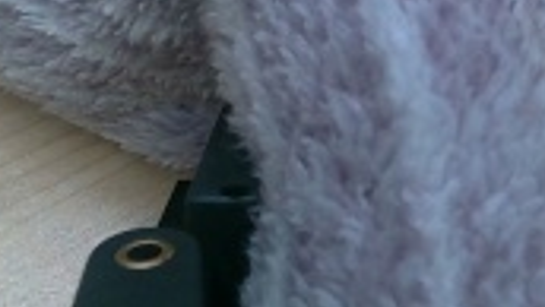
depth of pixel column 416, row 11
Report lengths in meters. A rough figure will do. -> 0.07
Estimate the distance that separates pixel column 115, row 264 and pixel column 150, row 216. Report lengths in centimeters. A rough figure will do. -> 4
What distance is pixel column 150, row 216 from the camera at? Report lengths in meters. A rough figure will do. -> 0.11
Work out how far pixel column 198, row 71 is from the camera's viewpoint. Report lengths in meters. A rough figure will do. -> 0.09
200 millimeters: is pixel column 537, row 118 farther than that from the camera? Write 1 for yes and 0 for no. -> 0
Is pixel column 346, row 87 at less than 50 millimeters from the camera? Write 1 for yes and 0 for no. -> 0
